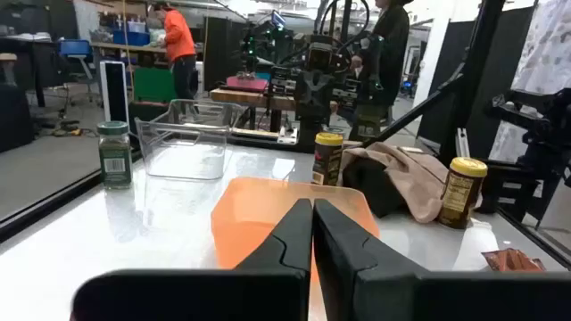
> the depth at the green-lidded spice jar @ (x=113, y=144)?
45 centimeters
